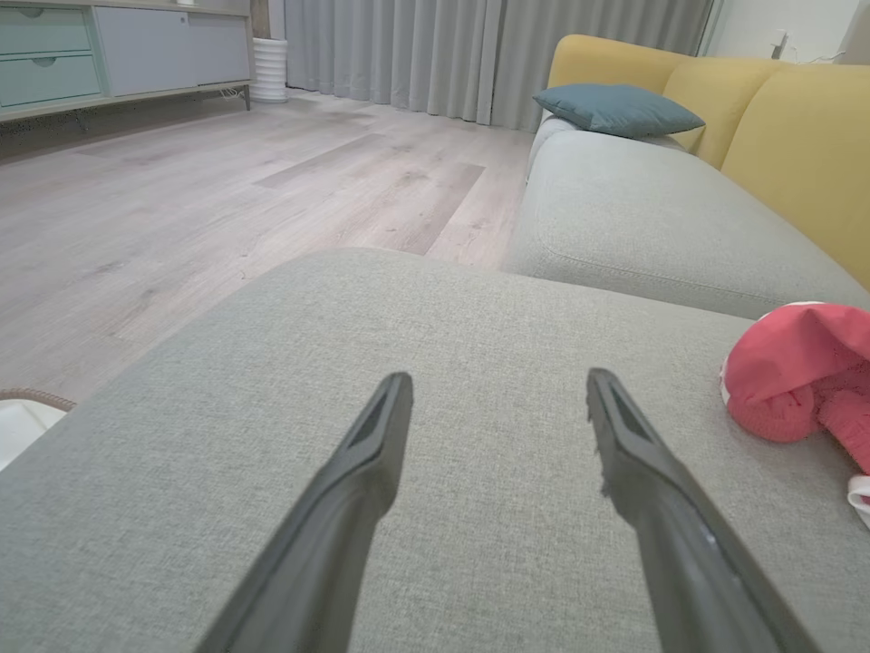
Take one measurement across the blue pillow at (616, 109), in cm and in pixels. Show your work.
True size ≈ 65.0 cm
Endpoints: (535, 95), (704, 125)
Size in the image = √((704 − 535)² + (125 − 95)²) = 172 px
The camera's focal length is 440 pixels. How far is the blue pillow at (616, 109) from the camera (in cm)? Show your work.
Depth = focal length × true size / size in the image = 440 × 65.0 / 172 = 166.3 cm
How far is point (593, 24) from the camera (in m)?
3.064
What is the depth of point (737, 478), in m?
0.246
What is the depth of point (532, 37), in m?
3.153
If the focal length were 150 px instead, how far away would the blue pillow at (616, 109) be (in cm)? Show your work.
Depth = focal length × true size / size in the image = 150 × 65.0 / 172 = 56.7 cm
